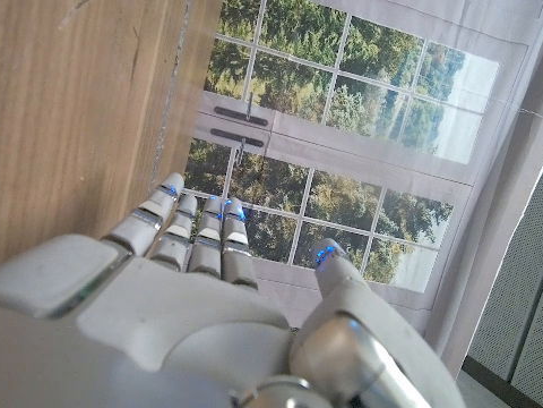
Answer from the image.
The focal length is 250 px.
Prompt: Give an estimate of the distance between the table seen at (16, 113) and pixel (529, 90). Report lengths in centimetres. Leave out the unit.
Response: 98.1

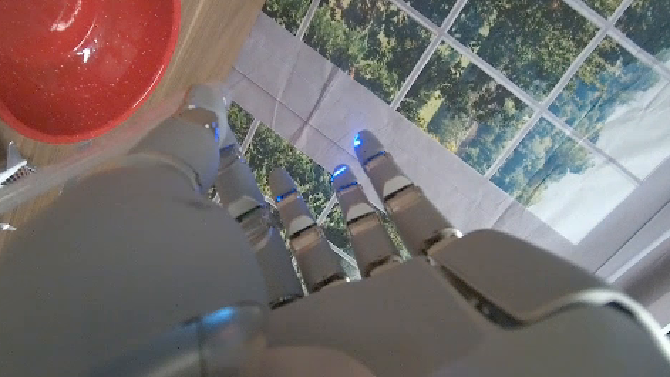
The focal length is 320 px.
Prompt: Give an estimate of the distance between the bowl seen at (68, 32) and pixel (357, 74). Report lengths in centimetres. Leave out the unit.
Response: 39.7

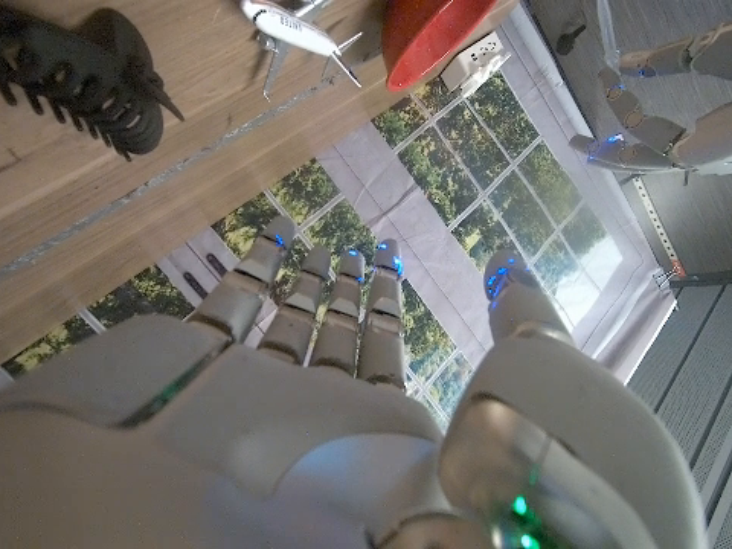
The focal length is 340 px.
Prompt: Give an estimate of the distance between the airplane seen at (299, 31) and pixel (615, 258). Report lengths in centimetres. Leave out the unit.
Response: 98.1

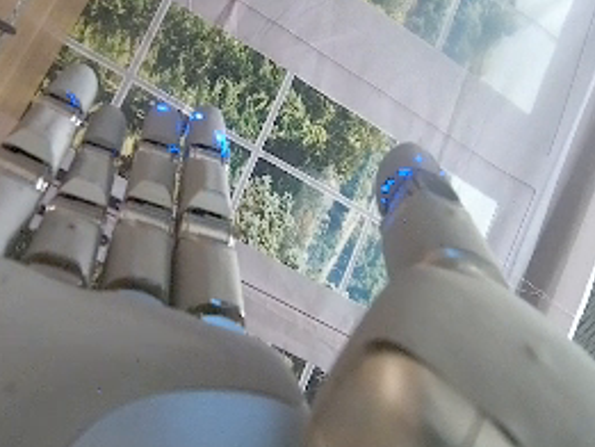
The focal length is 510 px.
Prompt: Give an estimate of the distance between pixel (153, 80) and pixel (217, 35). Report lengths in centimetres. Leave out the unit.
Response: 10.8

